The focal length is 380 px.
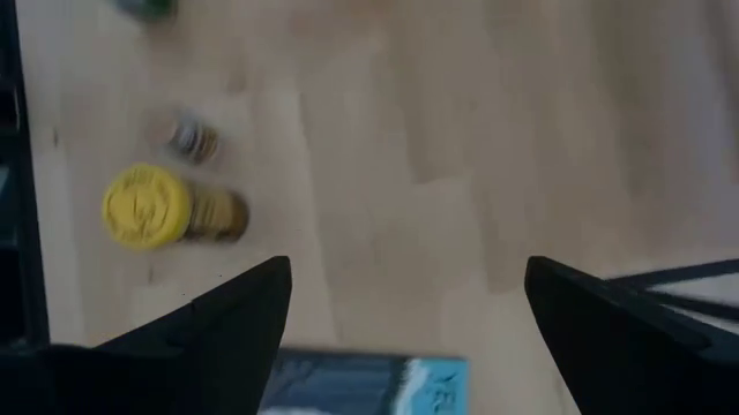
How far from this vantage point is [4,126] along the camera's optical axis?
1.036 ft

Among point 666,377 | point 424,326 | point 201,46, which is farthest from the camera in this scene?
point 201,46

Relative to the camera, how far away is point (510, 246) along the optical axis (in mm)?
309

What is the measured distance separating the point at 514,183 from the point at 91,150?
1.240 feet

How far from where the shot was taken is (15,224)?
333 mm

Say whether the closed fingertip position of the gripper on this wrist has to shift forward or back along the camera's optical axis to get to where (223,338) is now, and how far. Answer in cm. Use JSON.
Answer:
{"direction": "back", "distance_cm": 4.1}

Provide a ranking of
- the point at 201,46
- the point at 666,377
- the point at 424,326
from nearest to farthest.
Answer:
the point at 666,377
the point at 424,326
the point at 201,46

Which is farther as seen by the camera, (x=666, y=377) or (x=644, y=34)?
(x=644, y=34)

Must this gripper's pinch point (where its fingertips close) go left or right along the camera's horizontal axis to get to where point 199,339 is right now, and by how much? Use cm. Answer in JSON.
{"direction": "left", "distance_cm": 3.9}

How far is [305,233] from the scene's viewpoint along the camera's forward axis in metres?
0.319

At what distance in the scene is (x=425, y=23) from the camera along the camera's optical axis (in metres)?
0.330

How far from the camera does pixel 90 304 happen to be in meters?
0.324

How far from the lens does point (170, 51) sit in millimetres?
340

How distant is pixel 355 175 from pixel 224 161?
117 mm

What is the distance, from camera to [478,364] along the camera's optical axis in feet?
0.986

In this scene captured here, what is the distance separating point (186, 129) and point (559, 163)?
0.299 m

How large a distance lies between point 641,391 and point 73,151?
0.430m

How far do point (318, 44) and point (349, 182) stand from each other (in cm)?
12.9

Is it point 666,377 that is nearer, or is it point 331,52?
point 666,377

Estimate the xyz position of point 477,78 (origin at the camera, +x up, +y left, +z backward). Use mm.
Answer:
(114, -92, -323)

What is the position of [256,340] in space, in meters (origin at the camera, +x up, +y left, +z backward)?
(-0.029, 0.025, -0.082)

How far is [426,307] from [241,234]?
0.548ft

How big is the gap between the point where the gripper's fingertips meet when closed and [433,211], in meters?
0.210

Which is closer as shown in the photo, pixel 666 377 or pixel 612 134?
pixel 666 377

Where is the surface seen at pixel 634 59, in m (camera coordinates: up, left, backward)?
(0.129, -0.225, -0.317)

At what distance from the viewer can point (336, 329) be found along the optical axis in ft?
1.016

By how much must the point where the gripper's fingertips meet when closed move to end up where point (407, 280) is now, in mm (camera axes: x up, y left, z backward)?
(-41, -19, -201)
